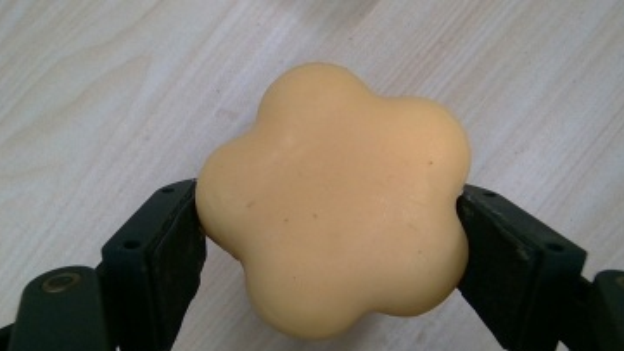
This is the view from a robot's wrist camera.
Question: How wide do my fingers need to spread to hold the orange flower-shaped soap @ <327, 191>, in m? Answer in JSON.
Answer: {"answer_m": 0.058}

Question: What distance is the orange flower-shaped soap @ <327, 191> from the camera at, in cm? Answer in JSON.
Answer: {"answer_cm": 8.1}

